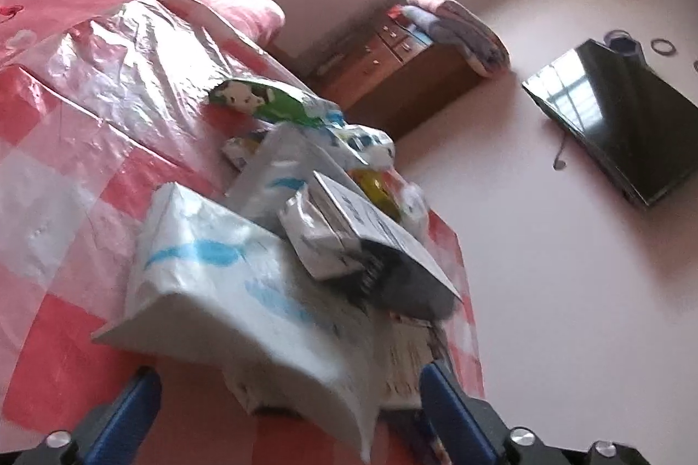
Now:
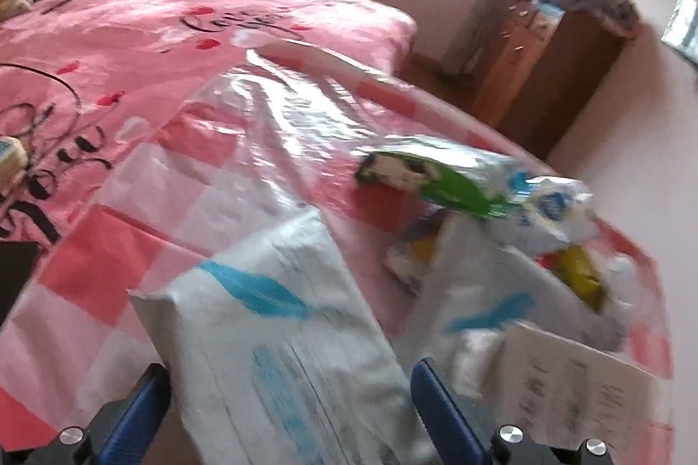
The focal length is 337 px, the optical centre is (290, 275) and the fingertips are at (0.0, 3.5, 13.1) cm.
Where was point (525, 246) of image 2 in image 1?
[332, 158]
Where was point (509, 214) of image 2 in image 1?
[323, 132]
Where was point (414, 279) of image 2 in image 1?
[242, 160]
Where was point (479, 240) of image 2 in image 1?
[298, 135]
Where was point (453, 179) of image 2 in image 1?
[284, 100]
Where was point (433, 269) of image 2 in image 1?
[257, 155]
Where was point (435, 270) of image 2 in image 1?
[259, 155]
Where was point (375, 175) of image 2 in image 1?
[225, 97]
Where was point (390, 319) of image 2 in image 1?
[219, 185]
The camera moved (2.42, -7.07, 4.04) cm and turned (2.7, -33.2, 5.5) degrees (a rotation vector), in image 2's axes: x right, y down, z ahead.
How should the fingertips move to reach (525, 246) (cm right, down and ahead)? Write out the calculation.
In image 1: (332, 158)
Lens distortion: large, but it has little effect on this depth
With the camera's turn undone = (332, 158) rotated by (-2.7, 33.2, -5.5) degrees = (556, 130)
Shift in y = 130 - 246 = -116 px
Pixels from centre = 130 - 275 = -145 px
Depth = (focal length * move down - pixels from centre * move ahead) / shift = (337 * (-7.07) - (-145) * 4.04) / (-116) = (-2382.59 - (-585.8)) / (-116) = -1796.79 / (-116) = 15.5 cm
Right of the camera ≈ 13.2 cm
Down from the camera ≈ -1.6 cm
From the fingertips = (right, down, depth) - fingertips = (13.2, -1.6, 15.5) - (0.0, 3.5, 13.1) = (13.2, -5.1, 2.4) cm
Between the fingers? no
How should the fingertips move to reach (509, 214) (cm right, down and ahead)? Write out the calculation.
In image 1: (323, 132)
Lens distortion: large, but it has little effect on this depth
With the camera's turn undone = (323, 132) rotated by (-2.7, 33.2, -5.5) degrees = (538, 103)
Shift in y = 103 - 214 = -111 px
Pixels from centre = 103 - 275 = -172 px
Depth = (focal length * move down - pixels from centre * move ahead) / shift = (337 * (-7.07) - (-172) * 4.04) / (-111) = (-2382.59 - (-694.88)) / (-111) = -1687.71 / (-111) = 15.2 cm
Right of the camera ≈ 11.9 cm
Down from the camera ≈ -3.3 cm
From the fingertips = (right, down, depth) - fingertips = (11.9, -3.3, 15.2) - (0.0, 3.5, 13.1) = (11.9, -6.8, 2.1) cm
Between the fingers? no
